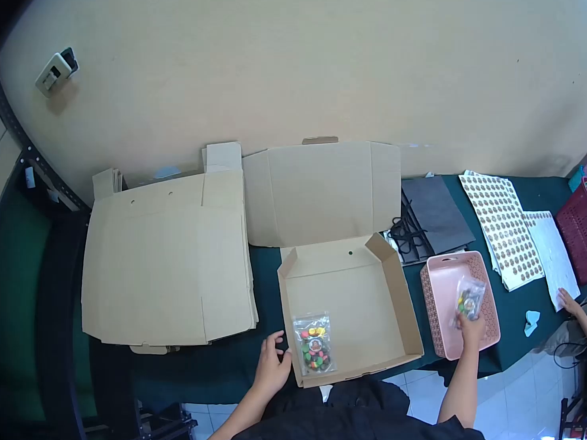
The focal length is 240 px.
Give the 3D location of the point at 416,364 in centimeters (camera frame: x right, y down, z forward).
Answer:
(34.3, 42.1, 54.6)

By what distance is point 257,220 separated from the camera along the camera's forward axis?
0.726 meters

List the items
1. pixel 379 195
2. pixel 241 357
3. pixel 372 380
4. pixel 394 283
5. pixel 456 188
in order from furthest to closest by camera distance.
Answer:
1. pixel 456 188
2. pixel 379 195
3. pixel 394 283
4. pixel 241 357
5. pixel 372 380

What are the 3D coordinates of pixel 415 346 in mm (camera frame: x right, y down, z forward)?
(317, 343, 527)

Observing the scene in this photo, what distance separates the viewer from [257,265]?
730mm

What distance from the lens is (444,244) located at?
682 millimetres

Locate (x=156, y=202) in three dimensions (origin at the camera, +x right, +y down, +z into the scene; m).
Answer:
(-0.346, -0.046, 0.540)

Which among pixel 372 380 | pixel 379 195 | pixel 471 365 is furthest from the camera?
pixel 379 195

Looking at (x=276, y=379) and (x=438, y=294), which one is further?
(x=438, y=294)

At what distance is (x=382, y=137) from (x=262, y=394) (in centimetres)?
73.6

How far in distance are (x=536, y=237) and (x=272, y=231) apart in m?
1.174

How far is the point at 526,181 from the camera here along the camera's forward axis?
88.5 centimetres

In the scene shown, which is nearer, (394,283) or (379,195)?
(394,283)

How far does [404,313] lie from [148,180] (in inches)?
33.86

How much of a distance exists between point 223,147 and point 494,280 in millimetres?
970

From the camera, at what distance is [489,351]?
0.534m

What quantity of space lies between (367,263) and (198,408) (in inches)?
51.55

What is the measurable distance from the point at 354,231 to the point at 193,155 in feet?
1.760

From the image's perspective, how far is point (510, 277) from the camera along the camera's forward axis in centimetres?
60.8

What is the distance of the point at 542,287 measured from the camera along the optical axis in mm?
575

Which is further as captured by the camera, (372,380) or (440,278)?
(440,278)

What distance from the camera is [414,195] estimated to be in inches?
31.00

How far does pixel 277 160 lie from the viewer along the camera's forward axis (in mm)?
677
